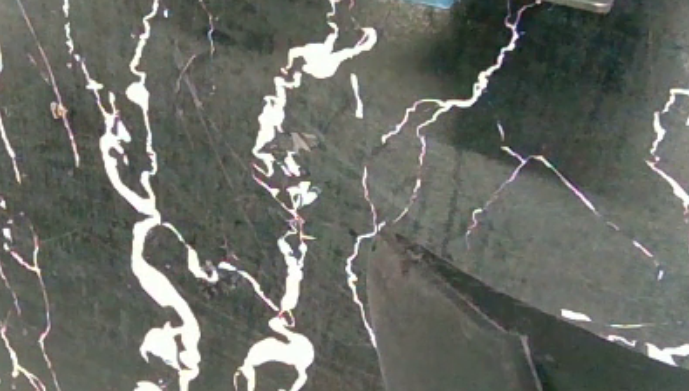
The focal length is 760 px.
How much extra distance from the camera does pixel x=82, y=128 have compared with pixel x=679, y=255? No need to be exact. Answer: Approx. 39mm.
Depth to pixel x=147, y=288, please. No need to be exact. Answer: Approx. 246mm.
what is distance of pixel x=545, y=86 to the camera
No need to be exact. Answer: Approx. 169mm.
